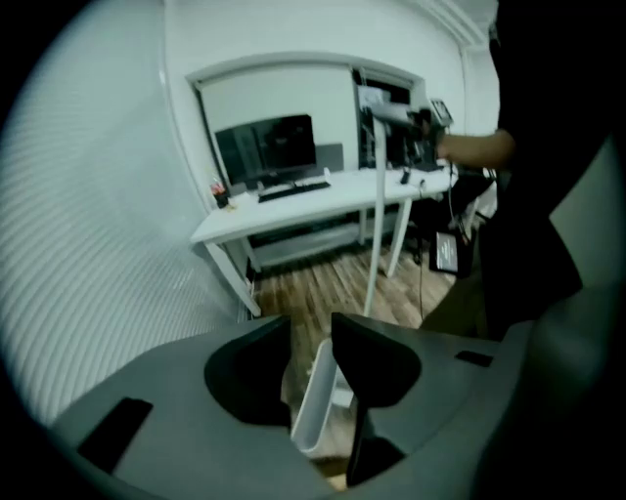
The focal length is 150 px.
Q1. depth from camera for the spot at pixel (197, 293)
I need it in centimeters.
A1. Measured from the camera, the spot at pixel (197, 293) is 58.0 centimeters away.

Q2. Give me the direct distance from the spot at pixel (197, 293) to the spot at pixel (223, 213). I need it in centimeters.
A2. The straight-line distance between the spot at pixel (197, 293) and the spot at pixel (223, 213) is 45.9 centimeters.

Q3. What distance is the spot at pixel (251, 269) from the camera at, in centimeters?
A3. The spot at pixel (251, 269) sits 141.8 centimeters from the camera.

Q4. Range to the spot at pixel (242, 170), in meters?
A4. The z-distance from the camera to the spot at pixel (242, 170) is 0.859 meters.

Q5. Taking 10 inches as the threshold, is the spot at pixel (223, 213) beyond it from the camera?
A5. yes

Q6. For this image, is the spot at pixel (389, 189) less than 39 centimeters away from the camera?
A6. no

